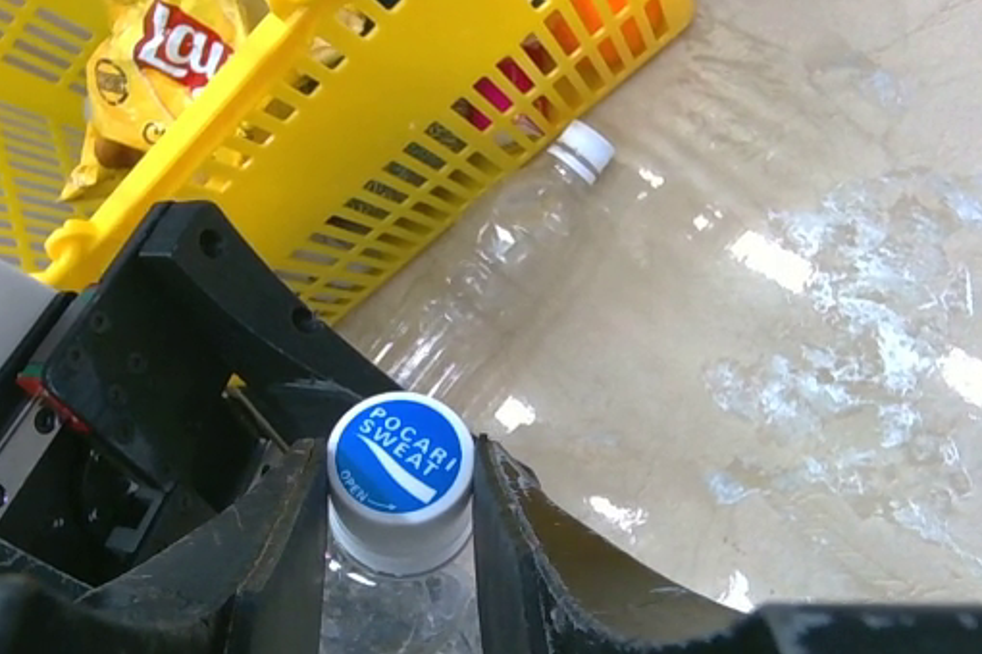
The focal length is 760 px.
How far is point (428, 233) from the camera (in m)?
0.483
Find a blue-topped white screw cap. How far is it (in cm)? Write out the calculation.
Pixel: (399, 447)
Edges: (400, 393), (400, 574)
Apparent size = 574 - 393 = 181 px
True size ~ 3.4 cm
Depth = focal length * true size / apparent size = 760 * 3.4 / 181 = 14.3 cm
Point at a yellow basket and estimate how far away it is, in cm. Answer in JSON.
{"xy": [339, 168], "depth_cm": 37.8}
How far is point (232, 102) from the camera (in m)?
0.291
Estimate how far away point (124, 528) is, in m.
0.197
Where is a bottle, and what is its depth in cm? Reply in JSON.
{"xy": [493, 291], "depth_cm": 47.3}
